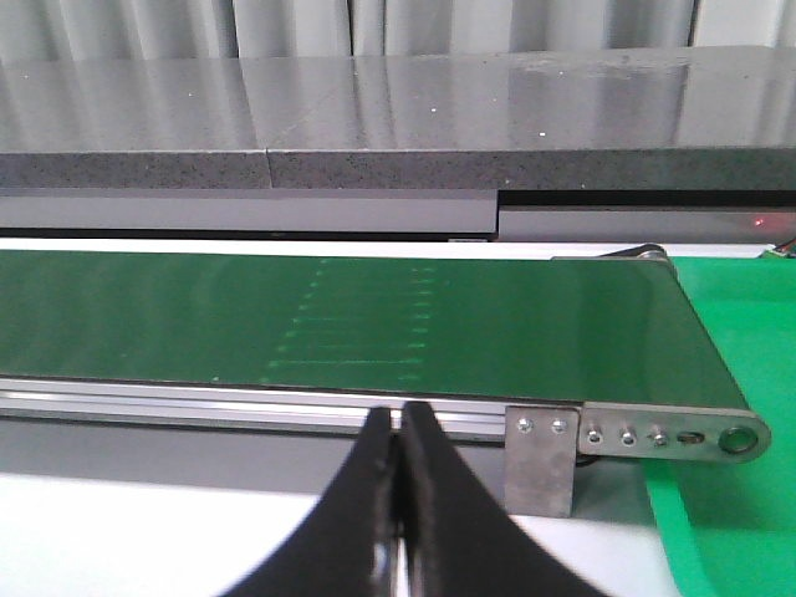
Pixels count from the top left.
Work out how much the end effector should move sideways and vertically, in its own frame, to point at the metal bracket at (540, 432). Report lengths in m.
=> right 0.066; down 0.099
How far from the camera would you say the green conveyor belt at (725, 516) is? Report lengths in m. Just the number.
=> 0.310
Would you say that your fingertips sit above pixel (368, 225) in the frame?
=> no
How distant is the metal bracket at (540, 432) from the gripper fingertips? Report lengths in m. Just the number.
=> 0.194
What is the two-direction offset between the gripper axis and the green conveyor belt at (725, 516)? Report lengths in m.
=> right 0.162; down 0.147
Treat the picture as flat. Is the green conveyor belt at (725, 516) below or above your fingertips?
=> below
